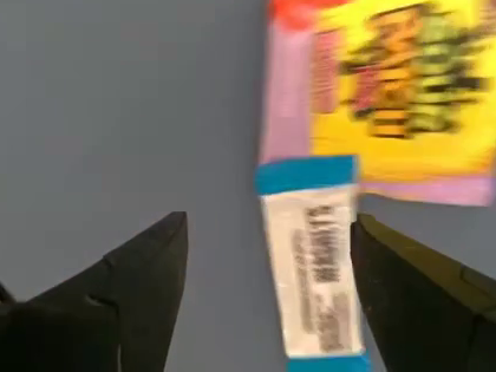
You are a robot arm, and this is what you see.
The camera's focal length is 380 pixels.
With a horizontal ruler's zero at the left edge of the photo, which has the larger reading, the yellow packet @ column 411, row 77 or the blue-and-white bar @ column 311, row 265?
The yellow packet
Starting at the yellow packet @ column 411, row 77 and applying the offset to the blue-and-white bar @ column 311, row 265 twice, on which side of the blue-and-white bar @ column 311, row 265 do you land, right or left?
Left
